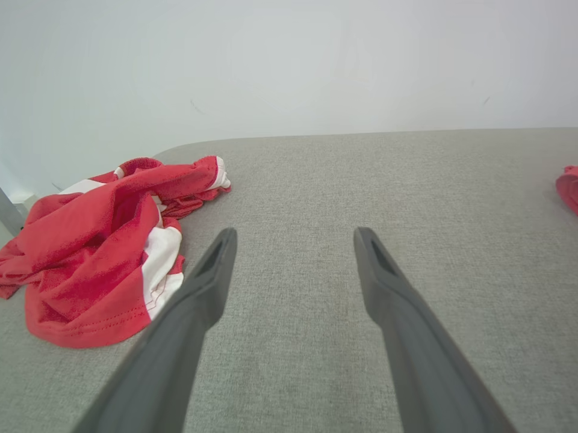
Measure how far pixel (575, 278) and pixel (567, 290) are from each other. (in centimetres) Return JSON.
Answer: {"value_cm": 1.4}
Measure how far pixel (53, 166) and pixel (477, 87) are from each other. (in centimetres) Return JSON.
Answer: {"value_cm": 98.2}
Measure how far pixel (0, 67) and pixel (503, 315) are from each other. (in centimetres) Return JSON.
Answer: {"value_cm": 96.1}
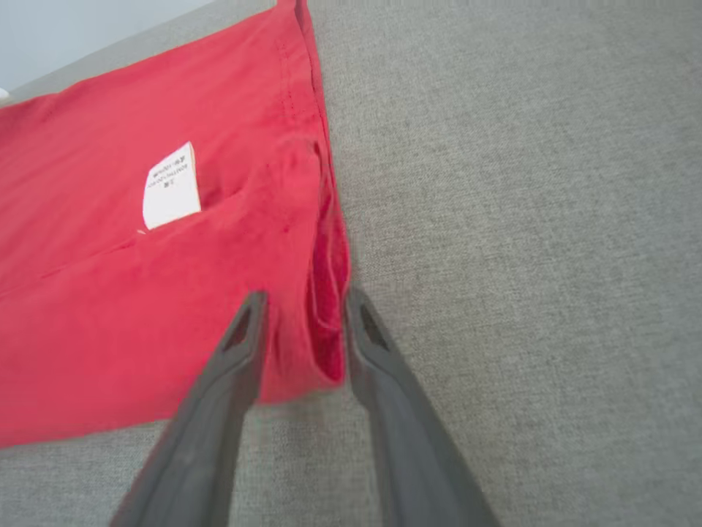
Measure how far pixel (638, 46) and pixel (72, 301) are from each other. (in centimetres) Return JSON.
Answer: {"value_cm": 27.7}
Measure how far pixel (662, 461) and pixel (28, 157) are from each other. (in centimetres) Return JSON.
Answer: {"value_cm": 35.5}
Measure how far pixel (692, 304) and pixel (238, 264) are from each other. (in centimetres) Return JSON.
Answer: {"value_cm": 15.2}
